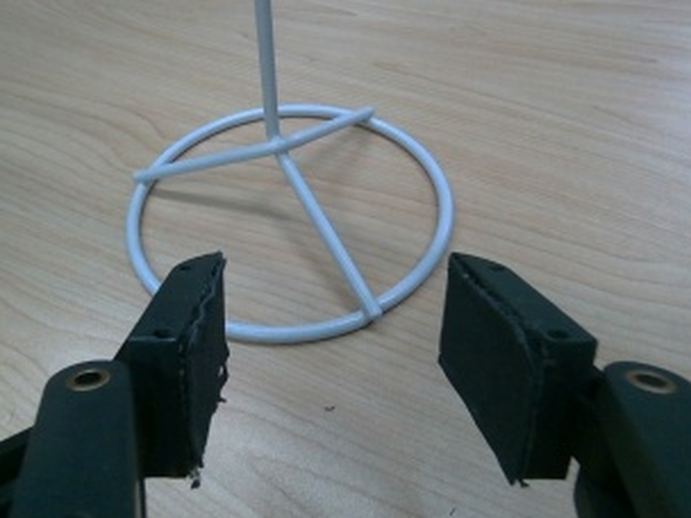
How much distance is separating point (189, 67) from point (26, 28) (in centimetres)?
14.2

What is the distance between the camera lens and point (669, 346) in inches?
6.73

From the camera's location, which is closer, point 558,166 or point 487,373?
point 487,373

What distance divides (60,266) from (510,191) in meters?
0.19

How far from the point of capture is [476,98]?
260 mm

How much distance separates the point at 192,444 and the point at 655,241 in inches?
7.57

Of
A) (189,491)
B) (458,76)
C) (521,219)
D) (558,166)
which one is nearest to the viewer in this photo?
(189,491)

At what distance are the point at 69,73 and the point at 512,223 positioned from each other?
0.26 m

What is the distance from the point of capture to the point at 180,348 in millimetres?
69

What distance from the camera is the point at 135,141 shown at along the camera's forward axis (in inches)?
9.34

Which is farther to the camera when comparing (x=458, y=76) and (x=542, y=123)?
(x=458, y=76)

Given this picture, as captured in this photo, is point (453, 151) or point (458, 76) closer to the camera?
point (453, 151)

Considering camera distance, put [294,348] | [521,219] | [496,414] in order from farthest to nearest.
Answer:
[521,219]
[294,348]
[496,414]

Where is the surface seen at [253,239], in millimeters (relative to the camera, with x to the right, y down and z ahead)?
(-37, -8, 197)

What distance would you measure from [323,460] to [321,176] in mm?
124

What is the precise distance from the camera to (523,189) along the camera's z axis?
0.22m

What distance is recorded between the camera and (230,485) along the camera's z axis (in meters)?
0.14

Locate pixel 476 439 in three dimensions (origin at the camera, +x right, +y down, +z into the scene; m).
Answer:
(0.038, 0.053, 0.149)

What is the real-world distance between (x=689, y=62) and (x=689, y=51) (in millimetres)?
12

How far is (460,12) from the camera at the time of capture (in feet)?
1.06

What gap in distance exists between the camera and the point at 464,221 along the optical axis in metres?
0.20

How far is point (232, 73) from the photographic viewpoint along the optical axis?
0.28 meters

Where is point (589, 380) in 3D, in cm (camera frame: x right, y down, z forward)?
(3.4, 1.7, 7.3)
